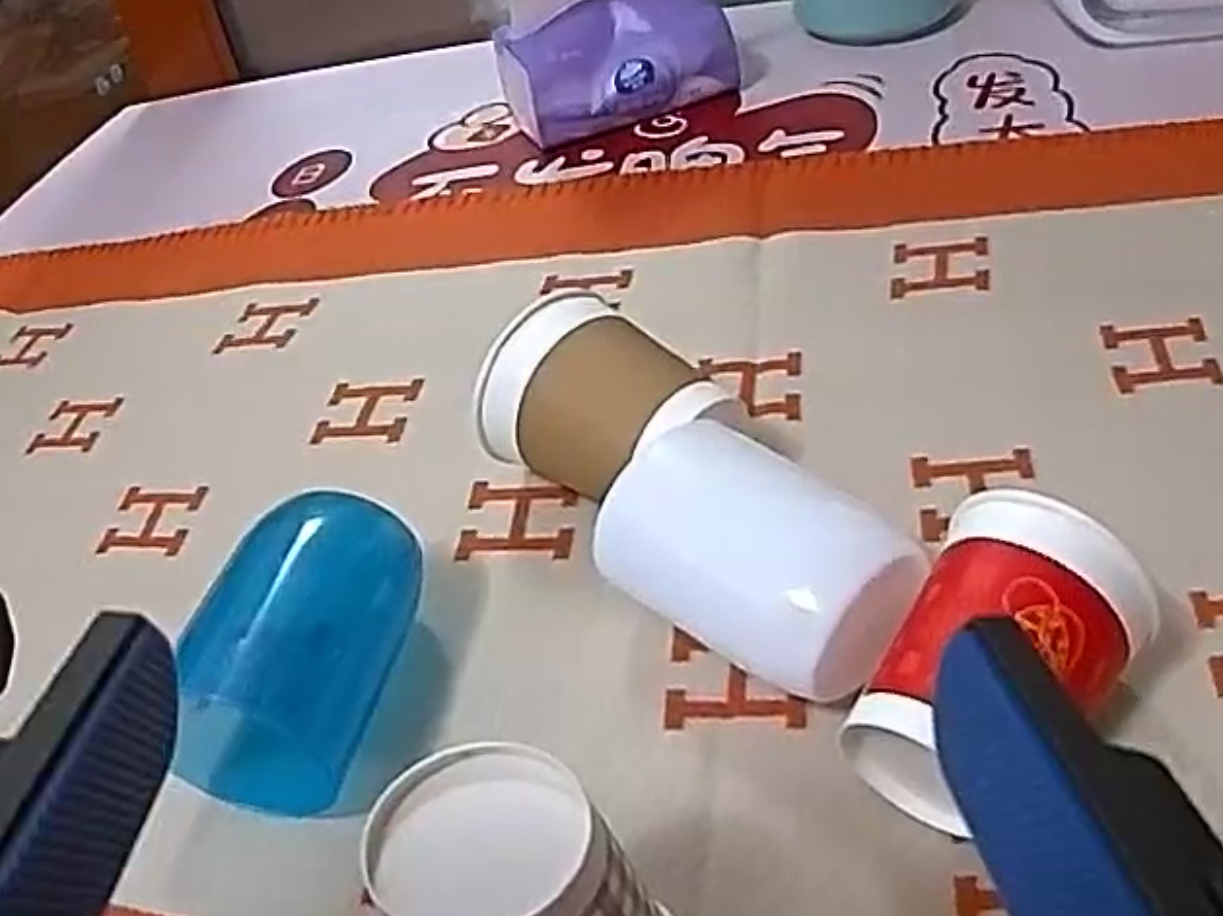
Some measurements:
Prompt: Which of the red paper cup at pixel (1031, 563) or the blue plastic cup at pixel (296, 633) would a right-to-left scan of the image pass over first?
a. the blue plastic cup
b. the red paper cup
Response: b

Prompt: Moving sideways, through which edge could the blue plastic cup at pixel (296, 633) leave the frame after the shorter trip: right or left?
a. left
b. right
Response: a

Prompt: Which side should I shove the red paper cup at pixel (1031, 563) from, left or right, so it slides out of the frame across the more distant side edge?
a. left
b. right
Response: b

